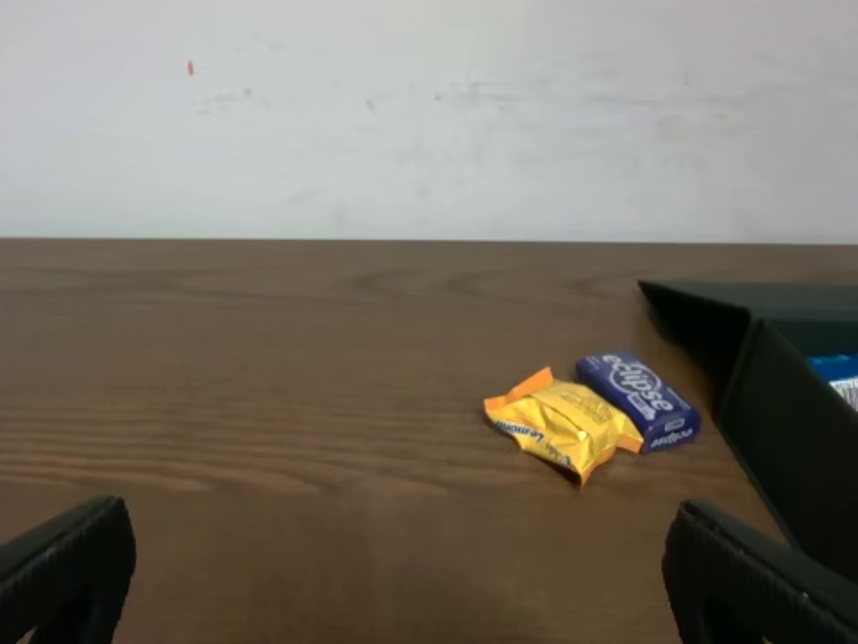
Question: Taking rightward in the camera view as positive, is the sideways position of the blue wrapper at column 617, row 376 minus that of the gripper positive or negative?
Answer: positive

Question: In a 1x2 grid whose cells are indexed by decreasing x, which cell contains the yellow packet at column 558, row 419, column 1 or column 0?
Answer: column 0

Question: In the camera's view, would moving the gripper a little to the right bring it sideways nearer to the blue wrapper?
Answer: yes

